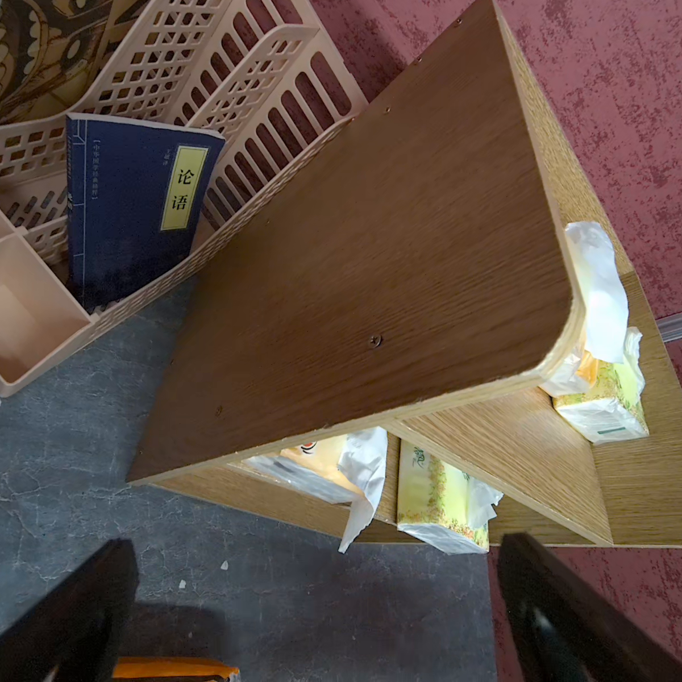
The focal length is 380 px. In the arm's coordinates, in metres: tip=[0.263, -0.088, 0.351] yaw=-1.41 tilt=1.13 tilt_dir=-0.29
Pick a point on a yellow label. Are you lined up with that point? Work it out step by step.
Yellow label: at (192, 154)
Spot straight below the gripper: (37, 552)
Gap right in the image ≈ 0.006 m
Gap up in the image ≈ 0.309 m
Image right, in the arm's axes = (cos(yaw), sin(yaw)) = (cos(-1.41), sin(-1.41)) = (0.160, -0.987)
Image up, in the arm's axes = (-sin(yaw), cos(yaw)) = (0.987, 0.160)
Move = gap right * image right + gap up * image up = 0.006 * (0.160, -0.987) + 0.309 * (0.987, 0.160) = (0.306, 0.044) m
Target = tip + move = (0.263, -0.088) + (0.306, 0.044) = (0.569, -0.044) m
Distance to move = sqrt(0.306^2 + 0.044^2) = 0.309 m
Lined up (within 0.02 m)? 0.309 >= 0.02, so no
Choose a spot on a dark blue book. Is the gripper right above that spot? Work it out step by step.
Dark blue book: at (138, 164)
Spot straight below the gripper: (37, 552)
Gap right in the image ≈ -0.032 m (measured in the arm's xy plane; from this camera angle, the point appears right of the landing spot)
Gap up in the image ≈ 0.280 m
Image right, in the arm's axes = (cos(yaw), sin(yaw)) = (cos(-1.41), sin(-1.41)) = (0.160, -0.987)
Image up, in the arm's axes = (-sin(yaw), cos(yaw)) = (0.987, 0.160)
Move = gap right * image right + gap up * image up = -0.032 * (0.160, -0.987) + 0.280 * (0.987, 0.160) = (0.271, 0.076) m
Target = tip + move = (0.263, -0.088) + (0.271, 0.076) = (0.534, -0.012) m
Distance to move = sqrt(0.271^2 + 0.076^2) = 0.281 m
Lined up (within 0.02 m)? 0.281 >= 0.02, so no
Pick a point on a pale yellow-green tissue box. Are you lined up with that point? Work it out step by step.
Pale yellow-green tissue box: at (604, 413)
Spot straight below the gripper: (37, 552)
Gap right in the image ≈ 0.305 m
Gap up in the image ≈ 0.094 m
Image right, in the arm's axes = (cos(yaw), sin(yaw)) = (cos(-1.41), sin(-1.41)) = (0.160, -0.987)
Image up, in the arm's axes = (-sin(yaw), cos(yaw)) = (0.987, 0.160)
Move = gap right * image right + gap up * image up = 0.305 * (0.160, -0.987) + 0.094 * (0.987, 0.160) = (0.142, -0.286) m
Target = tip + move = (0.263, -0.088) + (0.142, -0.286) = (0.405, -0.374) m
Distance to move = sqrt(0.142^2 + (-0.286)^2) = 0.319 m
Lined up (within 0.02 m)? 0.319 >= 0.02, so no
